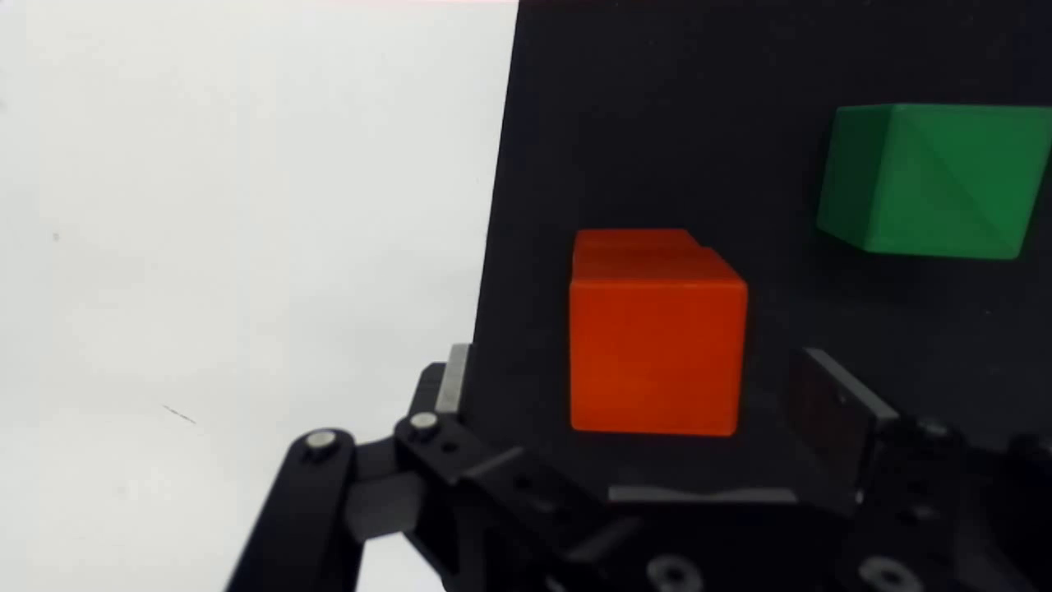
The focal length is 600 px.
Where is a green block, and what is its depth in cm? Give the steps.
Pixel: (936, 180)
Opposite edges: (930, 255), (938, 104)
Apparent span = sqrt((938 - 930)^2 + (255 - 104)^2) = 151 px
True span ≈ 5.0 cm
Depth = focal length * true span / apparent span = 600 * 5.0 / 151 = 19.9 cm
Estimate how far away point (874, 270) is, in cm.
26.8
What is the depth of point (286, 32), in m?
0.273
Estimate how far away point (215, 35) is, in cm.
27.8
